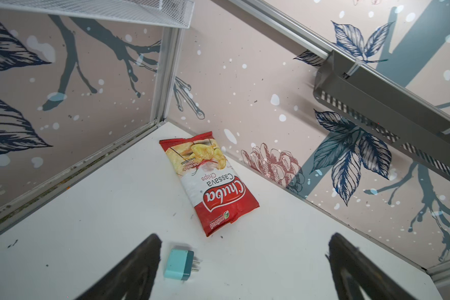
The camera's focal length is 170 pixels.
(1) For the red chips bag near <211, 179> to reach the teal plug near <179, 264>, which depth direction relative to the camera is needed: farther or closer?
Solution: closer
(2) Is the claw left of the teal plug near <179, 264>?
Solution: No.
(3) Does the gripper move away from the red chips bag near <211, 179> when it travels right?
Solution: Yes.
